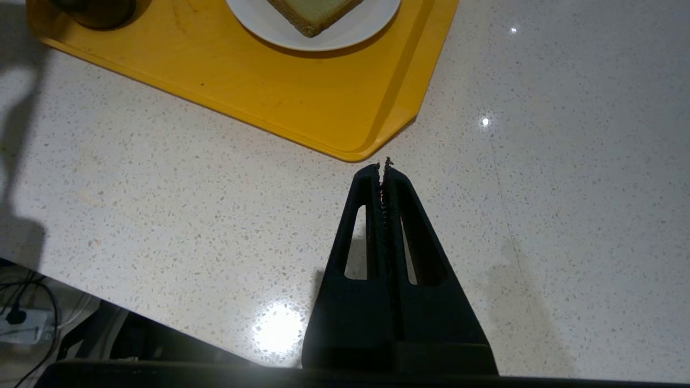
* **the surface at (213, 59) observed depth (cm):** 36.9
* **the surface at (54, 135) depth from viewpoint (cm):** 33.7
* **range the surface at (213, 69) to the surface at (213, 59) (cm):** 1.2
